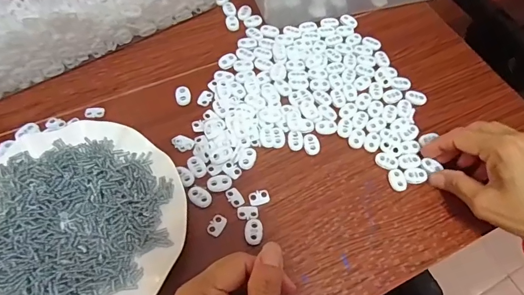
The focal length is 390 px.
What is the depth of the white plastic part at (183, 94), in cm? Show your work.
Opposite edges: (183, 85), (183, 106)
Real size ≈ 2.2 cm
Apparent size = 106 − 85 = 21 px
Depth = focal length × real size / apparent size = 390 × 2.2 / 21 = 40.9 cm
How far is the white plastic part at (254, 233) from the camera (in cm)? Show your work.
Opposite edges: (253, 218), (253, 245)
Real size ≈ 2.3 cm
Apparent size = 245 − 218 = 27 px
Depth = focal length × real size / apparent size = 390 × 2.3 / 27 = 33.2 cm
